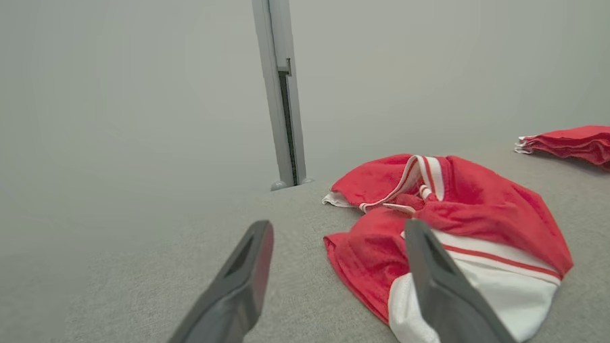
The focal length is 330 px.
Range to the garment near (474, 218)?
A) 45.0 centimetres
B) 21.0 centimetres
B
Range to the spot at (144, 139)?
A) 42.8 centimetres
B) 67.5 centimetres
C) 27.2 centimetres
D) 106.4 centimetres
B
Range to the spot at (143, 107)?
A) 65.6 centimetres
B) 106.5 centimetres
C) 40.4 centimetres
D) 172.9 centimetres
A
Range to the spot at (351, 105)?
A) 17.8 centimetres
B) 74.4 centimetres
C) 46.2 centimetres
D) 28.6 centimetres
B
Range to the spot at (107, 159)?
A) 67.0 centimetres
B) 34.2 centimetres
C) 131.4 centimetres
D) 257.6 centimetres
A
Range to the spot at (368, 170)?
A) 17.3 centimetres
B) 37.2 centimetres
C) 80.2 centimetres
B
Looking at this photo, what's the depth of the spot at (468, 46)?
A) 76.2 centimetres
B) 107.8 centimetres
A
